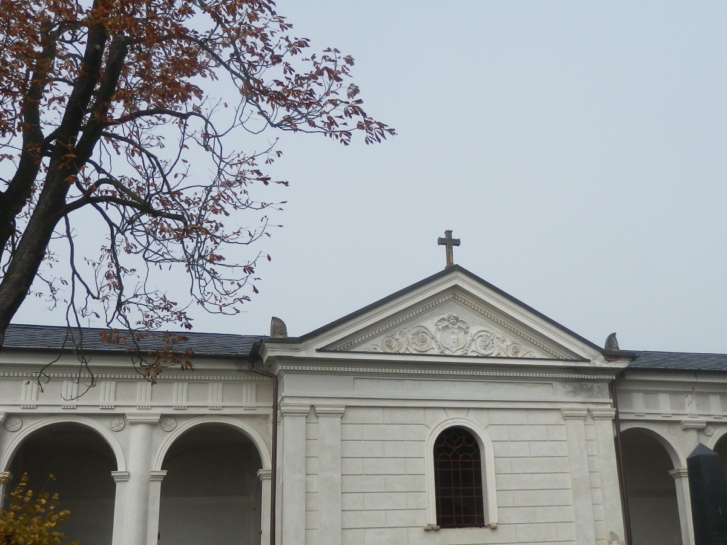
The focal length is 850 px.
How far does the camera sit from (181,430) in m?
19.9

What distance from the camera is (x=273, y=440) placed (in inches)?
778

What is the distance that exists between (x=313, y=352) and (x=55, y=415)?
5.73 meters

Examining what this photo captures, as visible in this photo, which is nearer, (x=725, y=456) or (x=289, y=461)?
(x=289, y=461)

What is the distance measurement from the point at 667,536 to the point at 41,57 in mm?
21481

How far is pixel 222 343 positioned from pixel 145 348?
2.09m

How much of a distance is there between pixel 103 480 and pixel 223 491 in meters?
3.11

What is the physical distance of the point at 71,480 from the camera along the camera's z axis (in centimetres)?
2307

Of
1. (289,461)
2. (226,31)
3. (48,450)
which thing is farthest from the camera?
(48,450)

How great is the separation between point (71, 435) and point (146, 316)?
12.2m

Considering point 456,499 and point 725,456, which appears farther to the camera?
point 725,456

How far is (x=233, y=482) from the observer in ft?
76.1

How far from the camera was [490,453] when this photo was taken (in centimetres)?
2005

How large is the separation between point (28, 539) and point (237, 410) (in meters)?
11.2

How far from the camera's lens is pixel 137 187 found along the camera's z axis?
461 inches

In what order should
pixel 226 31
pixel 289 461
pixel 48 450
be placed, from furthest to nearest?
pixel 48 450, pixel 289 461, pixel 226 31

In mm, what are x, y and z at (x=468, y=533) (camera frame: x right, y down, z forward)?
(2414, 5968, 19226)

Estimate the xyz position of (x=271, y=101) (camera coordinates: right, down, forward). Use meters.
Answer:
(-1.11, -2.11, 10.70)

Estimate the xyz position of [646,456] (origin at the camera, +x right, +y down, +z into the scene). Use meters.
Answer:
(8.65, 5.64, 25.23)

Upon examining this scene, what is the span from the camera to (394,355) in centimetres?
1996

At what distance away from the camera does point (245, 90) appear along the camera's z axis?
35.6 feet

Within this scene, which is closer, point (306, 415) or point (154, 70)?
point (154, 70)

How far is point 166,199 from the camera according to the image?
37.9 feet
